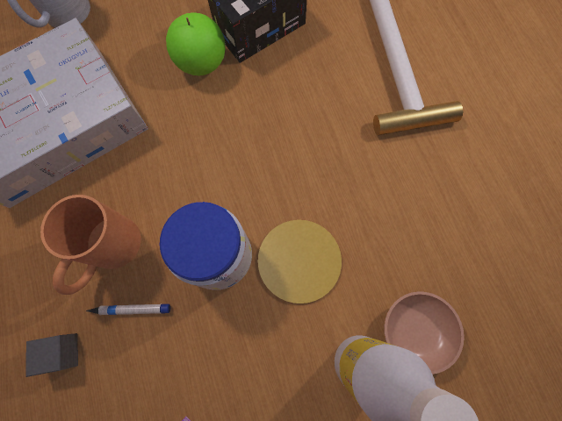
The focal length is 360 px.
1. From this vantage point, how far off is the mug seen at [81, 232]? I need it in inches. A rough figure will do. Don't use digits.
Seventeen inches
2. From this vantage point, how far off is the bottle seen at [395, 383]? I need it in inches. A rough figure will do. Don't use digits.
Nine inches
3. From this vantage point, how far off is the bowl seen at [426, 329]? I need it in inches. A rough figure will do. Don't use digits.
Sixteen inches
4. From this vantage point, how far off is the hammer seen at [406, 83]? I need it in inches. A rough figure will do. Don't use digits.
Nineteen inches
